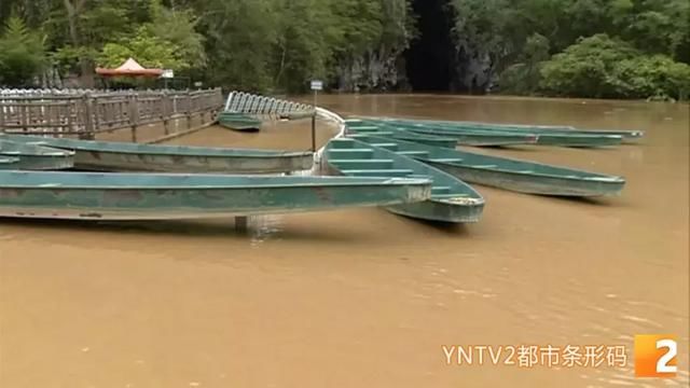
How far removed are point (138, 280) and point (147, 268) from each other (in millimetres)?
330

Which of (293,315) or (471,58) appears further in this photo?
(471,58)

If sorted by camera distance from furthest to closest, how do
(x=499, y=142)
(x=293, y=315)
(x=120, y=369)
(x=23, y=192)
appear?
(x=499, y=142) → (x=23, y=192) → (x=293, y=315) → (x=120, y=369)

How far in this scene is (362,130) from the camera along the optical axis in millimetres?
13852

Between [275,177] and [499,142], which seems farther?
[499,142]

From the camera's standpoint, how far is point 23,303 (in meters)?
4.99

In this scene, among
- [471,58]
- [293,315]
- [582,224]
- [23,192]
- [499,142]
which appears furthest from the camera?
[471,58]

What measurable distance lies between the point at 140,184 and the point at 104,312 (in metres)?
2.67

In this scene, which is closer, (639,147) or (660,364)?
(660,364)

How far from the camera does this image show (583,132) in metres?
17.3

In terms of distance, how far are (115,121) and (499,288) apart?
31.3 feet

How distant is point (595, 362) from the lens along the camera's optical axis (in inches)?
172

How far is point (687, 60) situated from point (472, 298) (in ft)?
147

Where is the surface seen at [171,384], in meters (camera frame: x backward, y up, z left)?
(-3.85, -1.03, 0.93)

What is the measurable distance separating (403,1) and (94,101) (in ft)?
146

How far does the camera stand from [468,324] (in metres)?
4.93

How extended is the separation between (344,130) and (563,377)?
10.1m

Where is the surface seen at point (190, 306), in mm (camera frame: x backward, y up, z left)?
(-5039, -795, 1091)

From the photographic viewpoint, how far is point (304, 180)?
282 inches

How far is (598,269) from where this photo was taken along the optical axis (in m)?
6.47

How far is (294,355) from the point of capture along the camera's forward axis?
428cm

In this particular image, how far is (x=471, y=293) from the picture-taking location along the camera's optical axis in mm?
5613

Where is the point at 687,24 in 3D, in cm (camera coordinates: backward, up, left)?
(-4244, 1009, -2034)
